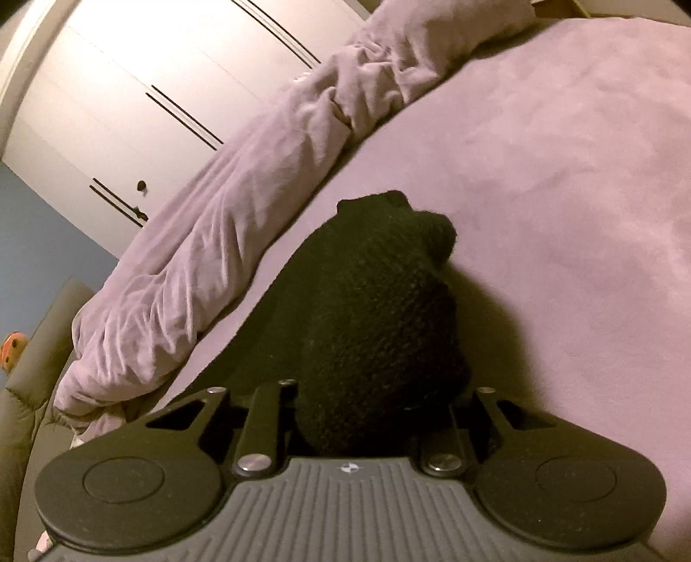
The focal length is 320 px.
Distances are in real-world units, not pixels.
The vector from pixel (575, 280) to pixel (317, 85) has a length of 0.529m.
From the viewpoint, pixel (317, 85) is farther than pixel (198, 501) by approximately 0.445m.
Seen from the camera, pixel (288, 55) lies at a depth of 1.545m.
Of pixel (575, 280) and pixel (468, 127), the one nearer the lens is pixel (575, 280).
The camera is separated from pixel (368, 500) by 0.048m.
